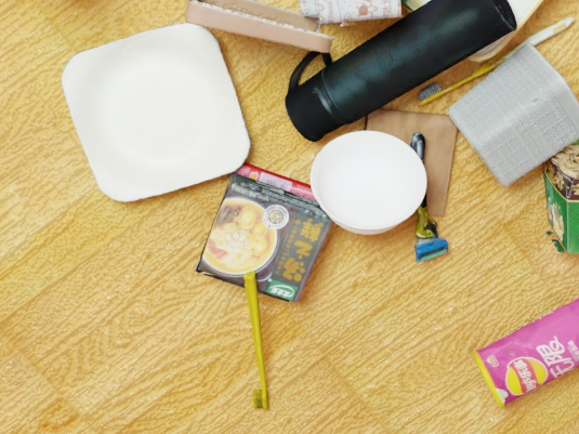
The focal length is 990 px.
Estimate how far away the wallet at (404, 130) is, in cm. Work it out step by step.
Opposite edges: (370, 113), (443, 214)
Real size across the view ≈ 13.5 cm
Size in pixels = √((443 − 370)² + (214 − 113)²) = 125 px
Distance from the camera = focal length × real size ÷ size in pixels = 990 × 13.5 ÷ 125 = 106.9 cm
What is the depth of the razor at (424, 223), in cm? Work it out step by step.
Opposite edges: (419, 132), (424, 261)
Real size across the view ≈ 13.9 cm
Size in pixels = √((424 − 419)² + (261 − 132)²) = 129 px
Distance from the camera = focal length × real size ÷ size in pixels = 990 × 13.9 ÷ 129 = 106.7 cm
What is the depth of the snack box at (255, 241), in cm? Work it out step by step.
Opposite edges: (276, 175), (236, 285)
Real size across the view ≈ 12.4 cm
Size in pixels = √((276 − 236)² + (285 − 175)²) = 117 px
Distance from the camera = focal length × real size ÷ size in pixels = 990 × 12.4 ÷ 117 = 104.9 cm
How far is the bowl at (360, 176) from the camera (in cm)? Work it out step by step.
Opposite edges: (309, 181), (426, 181)
Real size across the view ≈ 12.2 cm
Size in pixels = 426 − 309 = 117 px
Distance from the camera = focal length × real size ÷ size in pixels = 990 × 12.2 ÷ 117 = 103.2 cm
